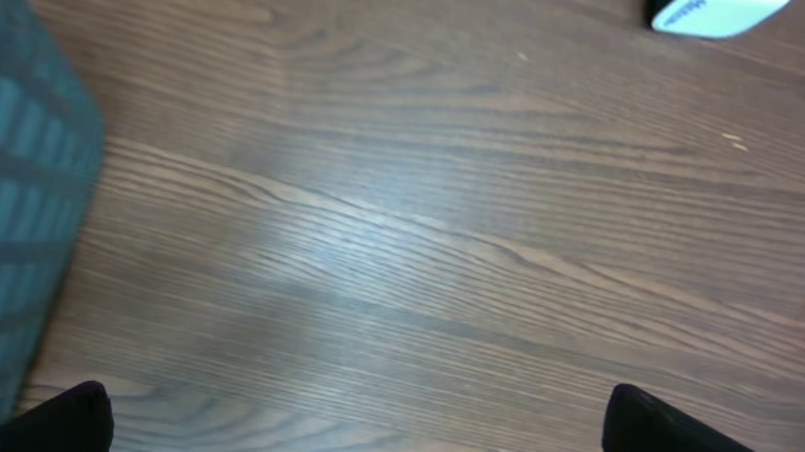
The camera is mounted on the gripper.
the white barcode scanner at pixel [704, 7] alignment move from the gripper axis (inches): right: 10.9 and up: 3.0
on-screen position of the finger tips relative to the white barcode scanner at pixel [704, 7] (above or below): below
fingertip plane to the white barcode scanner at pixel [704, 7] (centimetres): 34.2
